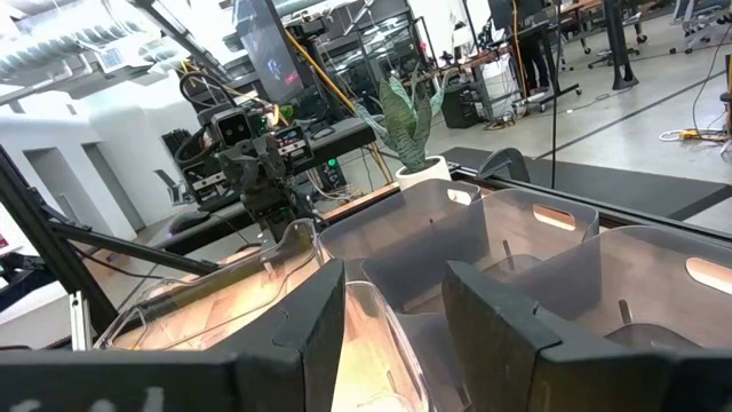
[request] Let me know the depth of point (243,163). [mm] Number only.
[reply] 493
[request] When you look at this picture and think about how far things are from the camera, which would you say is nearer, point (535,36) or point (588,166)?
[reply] point (588,166)
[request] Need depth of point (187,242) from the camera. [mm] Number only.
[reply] 1016
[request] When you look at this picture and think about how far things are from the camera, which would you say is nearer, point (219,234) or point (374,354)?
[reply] point (374,354)
